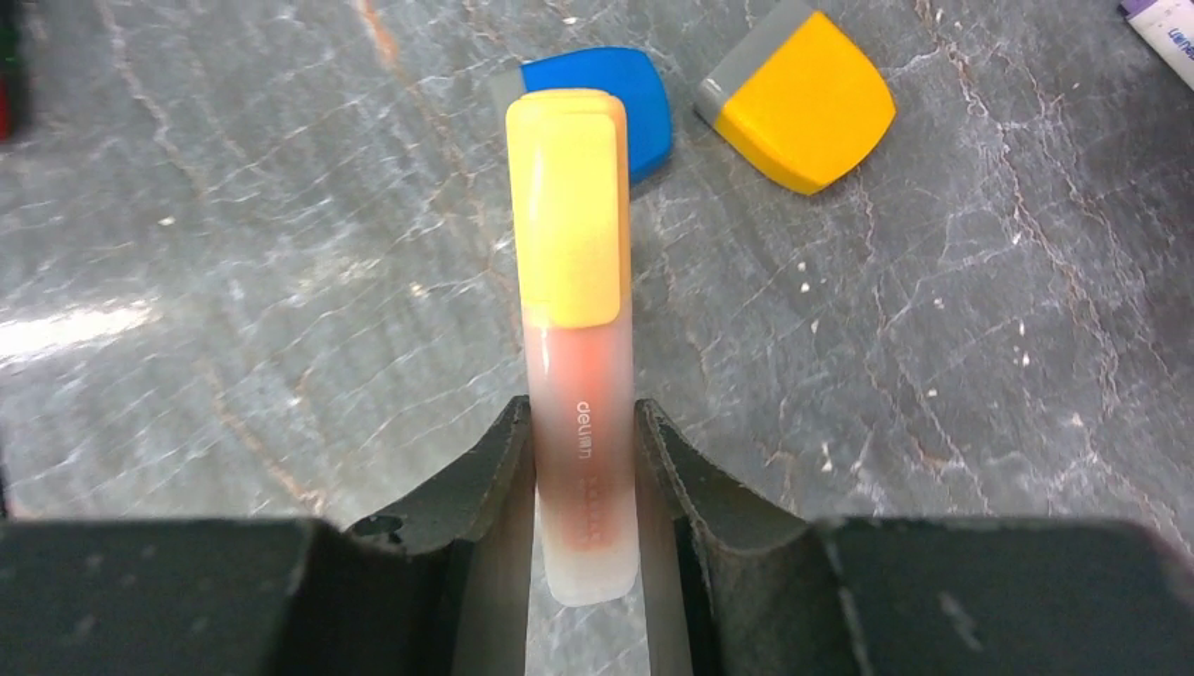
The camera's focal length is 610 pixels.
From the viewpoint of someone facing the lens, which side is the blue eraser near (611, 69) on when compared to the yellow eraser near (793, 97), right or left?
Right
If the yellow eraser near (793, 97) were nudged slightly rightward in the image, would it get farther sideways from the blue eraser near (611, 69)?
Yes
